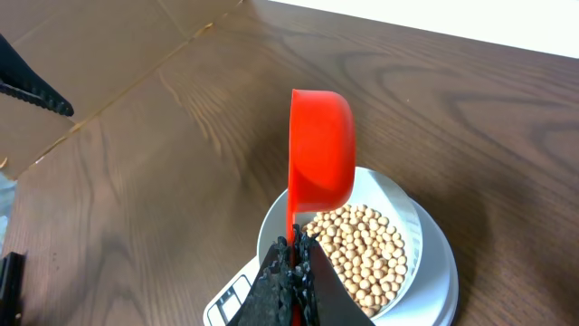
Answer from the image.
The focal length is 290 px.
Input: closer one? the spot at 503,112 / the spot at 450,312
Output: That would be the spot at 450,312.
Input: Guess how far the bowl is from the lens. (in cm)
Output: It's about 21.2cm away.
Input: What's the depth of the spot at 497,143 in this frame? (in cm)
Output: It's about 28.8cm away.
